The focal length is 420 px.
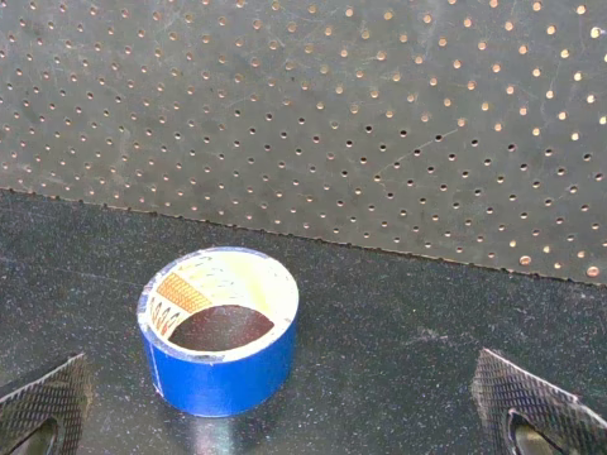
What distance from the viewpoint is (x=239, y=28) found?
29.3 centimetres

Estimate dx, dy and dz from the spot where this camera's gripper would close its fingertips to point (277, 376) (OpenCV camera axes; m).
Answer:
(-0.010, 0.052, 0.133)

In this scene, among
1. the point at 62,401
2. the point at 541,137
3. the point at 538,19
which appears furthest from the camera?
the point at 541,137

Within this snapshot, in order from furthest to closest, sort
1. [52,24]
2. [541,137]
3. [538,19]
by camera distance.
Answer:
[52,24]
[541,137]
[538,19]

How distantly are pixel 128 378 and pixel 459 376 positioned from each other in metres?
0.20

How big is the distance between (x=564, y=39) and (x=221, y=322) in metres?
0.28

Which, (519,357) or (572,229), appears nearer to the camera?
(519,357)

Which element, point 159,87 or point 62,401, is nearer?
point 62,401

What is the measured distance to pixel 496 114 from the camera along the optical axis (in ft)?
0.95

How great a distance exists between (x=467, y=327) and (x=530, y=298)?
67 millimetres

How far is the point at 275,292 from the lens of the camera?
0.26m

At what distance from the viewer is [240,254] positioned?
0.26 m

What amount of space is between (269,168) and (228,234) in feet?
0.23

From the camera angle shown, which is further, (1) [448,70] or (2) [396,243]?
(2) [396,243]

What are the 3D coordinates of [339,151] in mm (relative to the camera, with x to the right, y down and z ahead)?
(27, -59, 321)

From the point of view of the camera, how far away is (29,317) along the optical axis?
0.880ft

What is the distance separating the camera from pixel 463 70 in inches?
11.08

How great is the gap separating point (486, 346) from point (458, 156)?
0.14 meters

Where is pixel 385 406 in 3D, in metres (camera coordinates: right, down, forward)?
(0.046, 0.102, 0.237)

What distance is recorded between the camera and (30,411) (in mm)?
71

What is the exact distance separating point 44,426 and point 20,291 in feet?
0.86

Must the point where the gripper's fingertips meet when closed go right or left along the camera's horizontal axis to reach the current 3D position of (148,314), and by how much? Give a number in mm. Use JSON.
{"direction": "left", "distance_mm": 78}

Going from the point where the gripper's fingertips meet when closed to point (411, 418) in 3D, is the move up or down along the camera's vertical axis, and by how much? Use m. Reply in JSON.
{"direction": "down", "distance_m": 0.075}

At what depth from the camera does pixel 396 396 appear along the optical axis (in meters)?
0.24

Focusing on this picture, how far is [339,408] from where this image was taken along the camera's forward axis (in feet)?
0.77

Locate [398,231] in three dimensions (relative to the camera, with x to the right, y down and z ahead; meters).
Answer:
(0.078, 0.004, 0.344)

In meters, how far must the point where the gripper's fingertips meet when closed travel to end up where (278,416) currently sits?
0.15
